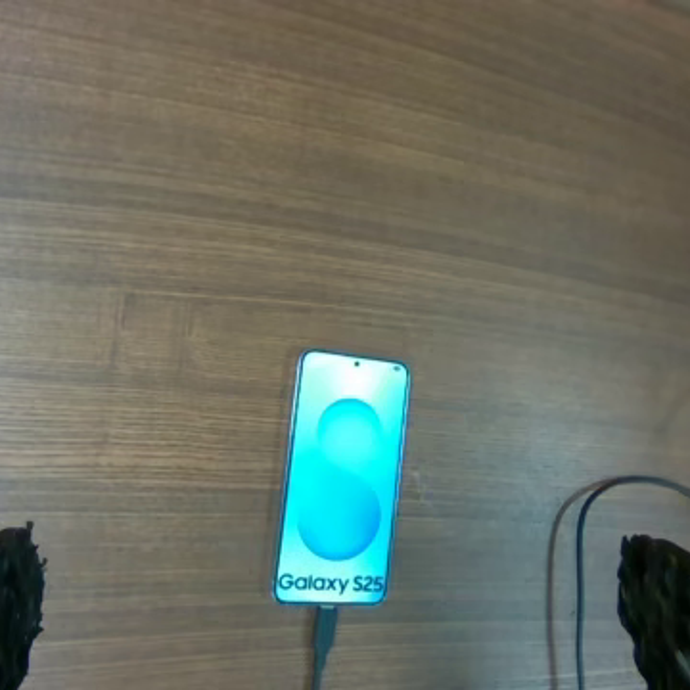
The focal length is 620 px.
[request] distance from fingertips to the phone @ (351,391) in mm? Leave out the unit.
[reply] 277
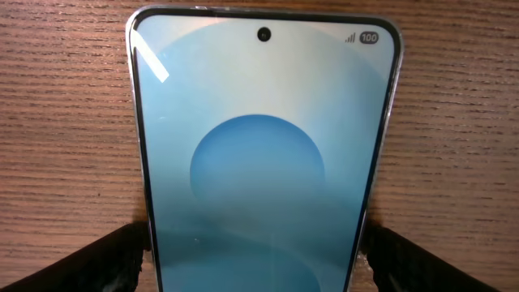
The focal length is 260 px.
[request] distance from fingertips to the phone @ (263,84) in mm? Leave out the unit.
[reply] 56
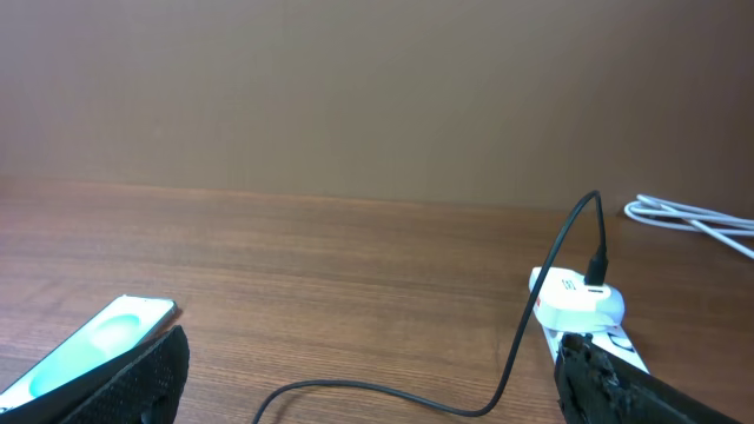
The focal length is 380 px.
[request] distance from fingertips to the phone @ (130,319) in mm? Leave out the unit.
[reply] 361
